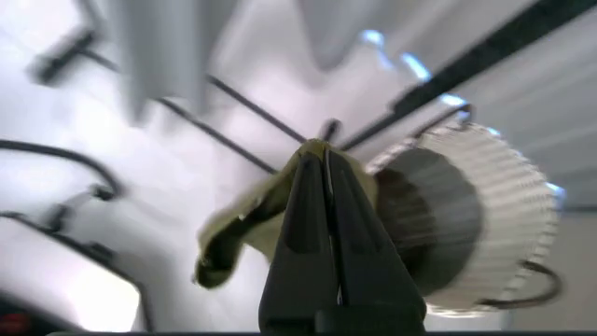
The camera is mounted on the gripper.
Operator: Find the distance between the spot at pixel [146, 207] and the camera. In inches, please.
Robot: 30.1 inches.
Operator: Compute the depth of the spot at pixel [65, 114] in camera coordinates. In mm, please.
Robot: About 748 millimeters from the camera.
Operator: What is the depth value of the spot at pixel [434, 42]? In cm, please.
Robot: Around 103.8 centimeters.
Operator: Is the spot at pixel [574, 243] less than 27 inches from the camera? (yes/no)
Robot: No
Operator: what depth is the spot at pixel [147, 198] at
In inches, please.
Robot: Its depth is about 30.4 inches.
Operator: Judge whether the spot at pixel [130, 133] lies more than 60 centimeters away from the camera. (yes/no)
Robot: Yes
